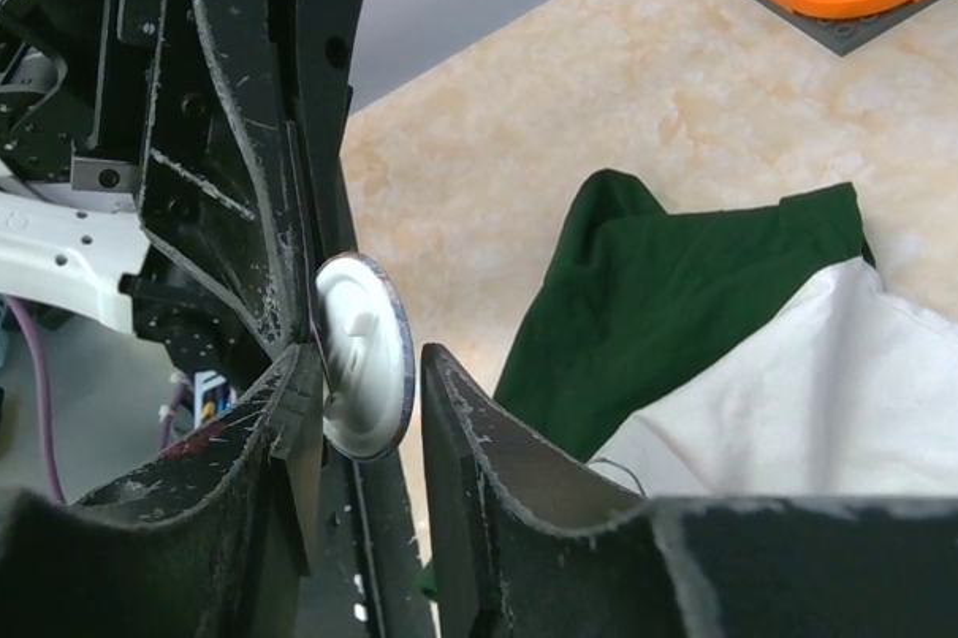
How deep is the white garment located at (863, 401) relative to the fingertips, in the gripper's pointing direction?
A) 4.0 centimetres B) 7.8 centimetres
B

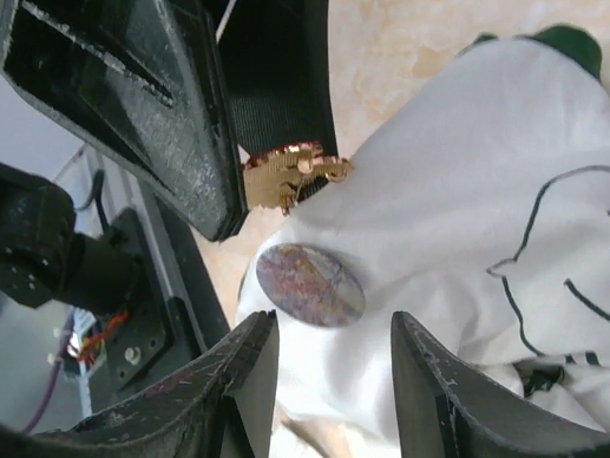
How deep is the shiny round badge relative to the fingertips, in the gripper's pointing direction (centimetres)?
2.6 centimetres

